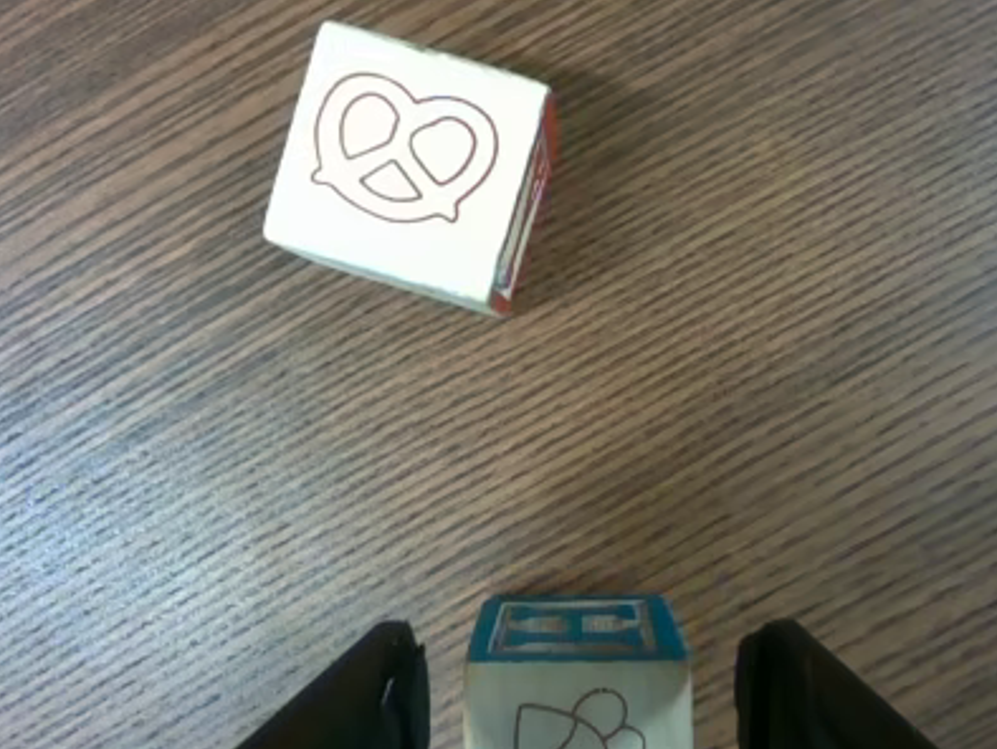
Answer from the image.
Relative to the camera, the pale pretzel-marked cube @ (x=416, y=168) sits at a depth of 0.10 meters.
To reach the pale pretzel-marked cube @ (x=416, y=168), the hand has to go left.
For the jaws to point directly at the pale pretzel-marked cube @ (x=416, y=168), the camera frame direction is up.
